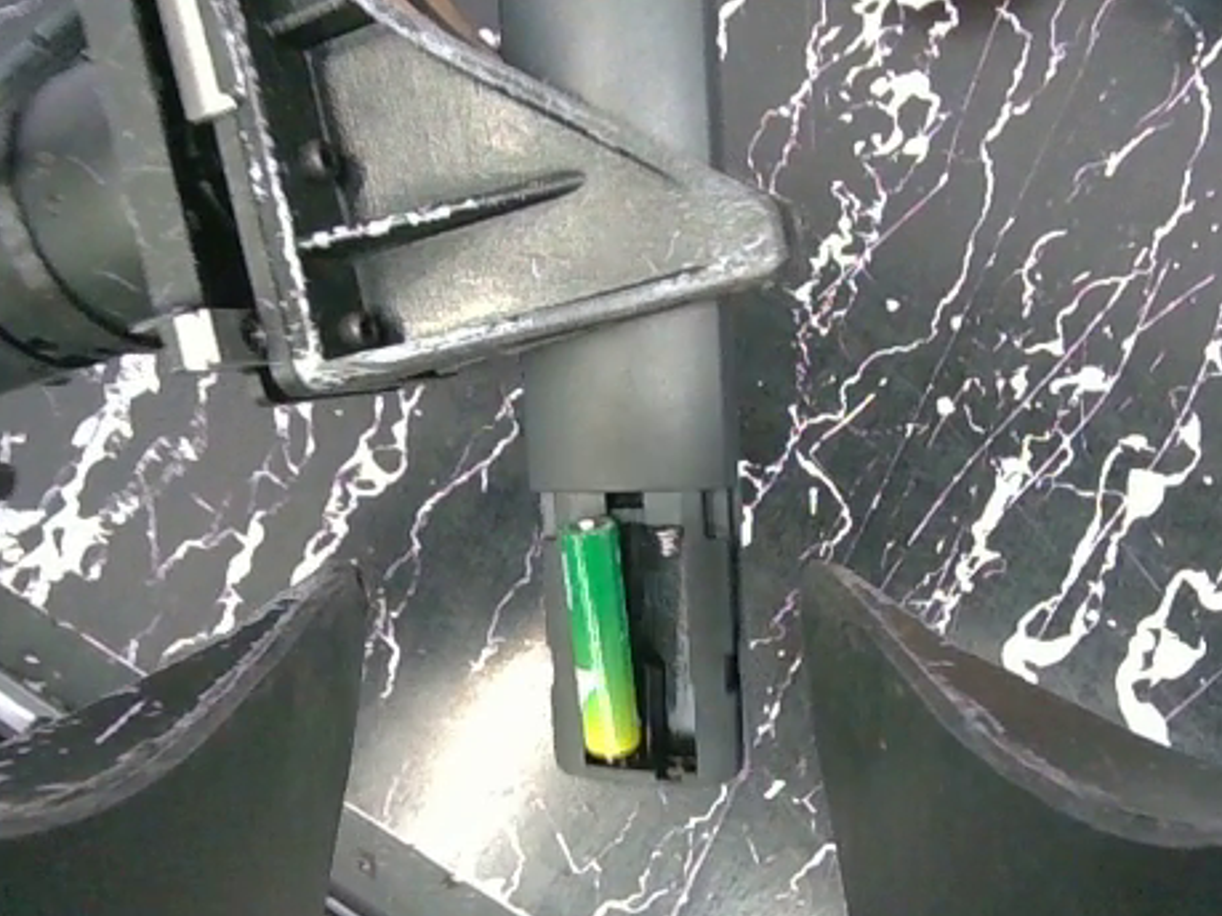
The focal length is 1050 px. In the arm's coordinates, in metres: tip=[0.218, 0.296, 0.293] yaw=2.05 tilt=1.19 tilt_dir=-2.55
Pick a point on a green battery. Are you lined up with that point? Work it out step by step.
Green battery: pixel (597, 608)
Spot straight below the gripper: (652, 636)
Offset right in the image ~ -0.008 m
Offset up in the image ~ 0.004 m
Image right, in the arm's axes = (cos(yaw), sin(yaw)) = (cos(2.05), sin(2.05)) = (-0.461, 0.887)
Image up, in the arm's axes = (-sin(yaw), cos(yaw)) = (-0.887, -0.461)
Move = offset right * image right + offset up * image up = -0.008 * (-0.461, 0.887) + 0.004 * (-0.887, -0.461) = (0.000, -0.009) m
New position = tip + move = (0.218, 0.296) + (0.000, -0.009) = (0.218, 0.287) m
Length of the move = sqrt(0.000**2 + (-0.009)**2) = 0.009 m
Lined up (within 0.02 m)? 0.009 < 0.02, so yes
